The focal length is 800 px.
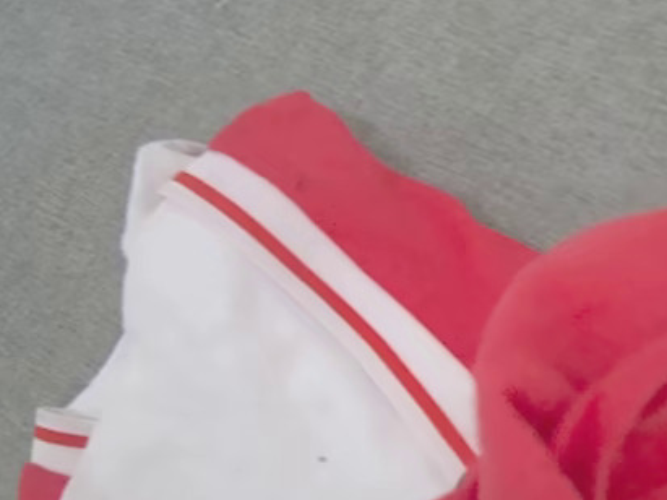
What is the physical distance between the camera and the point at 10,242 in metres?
0.298

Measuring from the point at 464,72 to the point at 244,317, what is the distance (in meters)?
0.107

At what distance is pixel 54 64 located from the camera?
0.326m

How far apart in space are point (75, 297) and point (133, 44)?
0.096 m

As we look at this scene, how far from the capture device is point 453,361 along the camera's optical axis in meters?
0.187

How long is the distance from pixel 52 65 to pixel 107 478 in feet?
0.557

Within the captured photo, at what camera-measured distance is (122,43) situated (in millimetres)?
318

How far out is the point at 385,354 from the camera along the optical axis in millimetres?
191

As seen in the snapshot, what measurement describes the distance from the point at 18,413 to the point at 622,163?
199 mm

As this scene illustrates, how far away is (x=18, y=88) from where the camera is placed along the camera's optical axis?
32.8 cm

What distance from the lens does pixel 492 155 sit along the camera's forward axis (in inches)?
9.35

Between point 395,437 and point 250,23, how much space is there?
170 mm

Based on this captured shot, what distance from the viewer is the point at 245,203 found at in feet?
0.694

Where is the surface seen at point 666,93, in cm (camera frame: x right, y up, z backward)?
(9.6, 4.7, -22.6)

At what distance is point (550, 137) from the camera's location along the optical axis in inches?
9.17

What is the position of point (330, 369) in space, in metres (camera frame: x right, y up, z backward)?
(0.000, -0.029, -0.195)

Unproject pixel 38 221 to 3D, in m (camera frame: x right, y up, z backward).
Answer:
(-0.095, 0.008, -0.297)

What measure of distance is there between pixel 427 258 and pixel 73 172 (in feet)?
0.471
